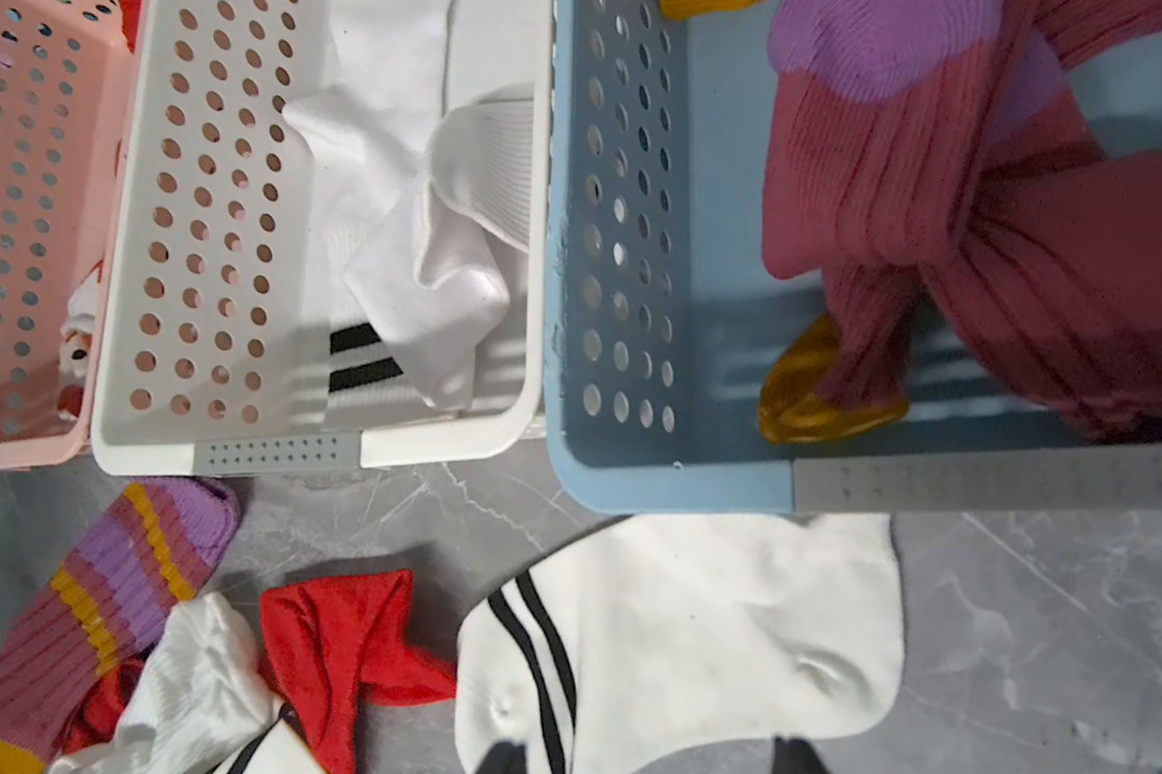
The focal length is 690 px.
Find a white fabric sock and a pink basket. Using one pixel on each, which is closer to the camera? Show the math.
White fabric sock: pixel (696, 628), depth ≈ 24.4 cm
Pink basket: pixel (21, 125), depth ≈ 42.6 cm
Comparison: 24.4 < 42.6
Closer: white fabric sock
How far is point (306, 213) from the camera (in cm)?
36.3
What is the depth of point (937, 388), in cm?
22.3
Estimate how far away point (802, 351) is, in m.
0.235
